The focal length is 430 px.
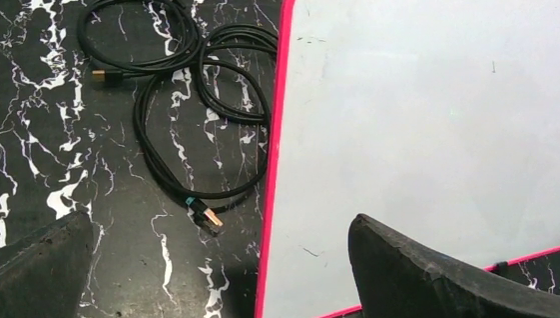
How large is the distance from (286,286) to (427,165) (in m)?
0.15

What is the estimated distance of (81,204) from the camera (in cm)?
38.6

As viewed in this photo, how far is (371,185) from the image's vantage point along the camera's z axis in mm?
348

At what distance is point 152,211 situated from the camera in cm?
40.9

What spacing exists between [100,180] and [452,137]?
317 millimetres

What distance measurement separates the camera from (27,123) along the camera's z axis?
401 mm

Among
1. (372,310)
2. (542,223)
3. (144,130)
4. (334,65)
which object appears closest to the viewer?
(372,310)

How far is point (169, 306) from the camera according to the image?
0.38m

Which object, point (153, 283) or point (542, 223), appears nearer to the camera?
point (153, 283)

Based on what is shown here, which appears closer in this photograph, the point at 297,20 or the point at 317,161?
the point at 297,20

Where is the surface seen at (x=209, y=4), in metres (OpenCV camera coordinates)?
(-0.094, -0.202, 0.562)

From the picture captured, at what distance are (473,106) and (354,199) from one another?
11.9 cm

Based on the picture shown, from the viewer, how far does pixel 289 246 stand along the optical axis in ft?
1.11

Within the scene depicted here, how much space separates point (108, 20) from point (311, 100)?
32.9cm

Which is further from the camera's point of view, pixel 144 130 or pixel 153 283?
pixel 144 130

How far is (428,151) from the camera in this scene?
359mm

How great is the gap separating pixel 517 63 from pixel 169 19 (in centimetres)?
37.3

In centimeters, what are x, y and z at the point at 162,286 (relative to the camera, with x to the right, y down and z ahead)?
(-10.7, 11.6, 38.1)

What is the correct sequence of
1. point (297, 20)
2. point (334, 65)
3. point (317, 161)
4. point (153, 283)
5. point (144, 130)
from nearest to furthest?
point (297, 20)
point (334, 65)
point (317, 161)
point (153, 283)
point (144, 130)

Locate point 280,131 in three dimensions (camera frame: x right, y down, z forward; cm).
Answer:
(0.0, -1.8, 28.8)

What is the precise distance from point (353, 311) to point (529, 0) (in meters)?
0.30

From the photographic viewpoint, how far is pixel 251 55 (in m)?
0.55

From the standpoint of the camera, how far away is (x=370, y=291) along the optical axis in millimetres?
128
